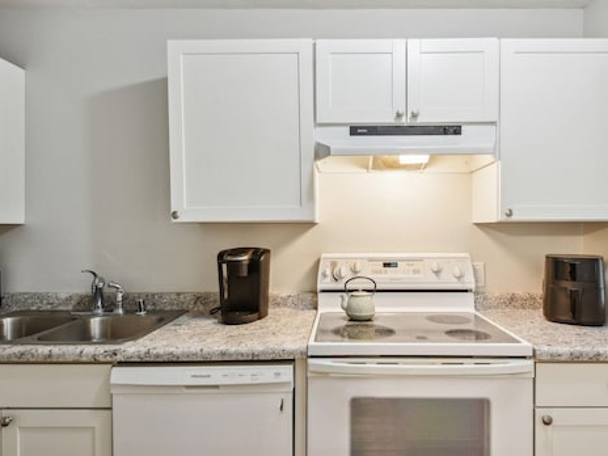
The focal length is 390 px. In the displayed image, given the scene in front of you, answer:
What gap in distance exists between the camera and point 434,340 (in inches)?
55.6

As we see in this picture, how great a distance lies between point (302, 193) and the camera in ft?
5.61

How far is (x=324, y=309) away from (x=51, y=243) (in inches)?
56.4

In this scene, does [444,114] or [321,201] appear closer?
[444,114]

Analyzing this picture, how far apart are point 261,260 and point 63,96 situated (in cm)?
136

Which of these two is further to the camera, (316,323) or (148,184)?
(148,184)

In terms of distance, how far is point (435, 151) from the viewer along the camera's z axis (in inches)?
61.6

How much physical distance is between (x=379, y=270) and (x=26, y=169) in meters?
1.86

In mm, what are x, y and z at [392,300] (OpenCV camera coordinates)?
(435, 353, 1871)

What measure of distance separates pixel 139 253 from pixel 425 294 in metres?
1.46

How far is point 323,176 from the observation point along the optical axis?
2027mm

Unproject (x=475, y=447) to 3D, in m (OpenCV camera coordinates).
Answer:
(0.60, 0.77, 1.32)

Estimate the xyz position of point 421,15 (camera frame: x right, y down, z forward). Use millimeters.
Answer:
(598, -1078, 1930)

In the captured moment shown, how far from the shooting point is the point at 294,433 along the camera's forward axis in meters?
1.40

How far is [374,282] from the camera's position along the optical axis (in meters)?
1.86

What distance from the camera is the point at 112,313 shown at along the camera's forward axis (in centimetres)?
202

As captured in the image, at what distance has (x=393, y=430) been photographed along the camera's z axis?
1354 mm

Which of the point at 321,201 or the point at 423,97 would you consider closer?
the point at 423,97

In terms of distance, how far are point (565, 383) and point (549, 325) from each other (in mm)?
354

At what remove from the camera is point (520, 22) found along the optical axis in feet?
6.18

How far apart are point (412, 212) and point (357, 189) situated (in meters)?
0.31
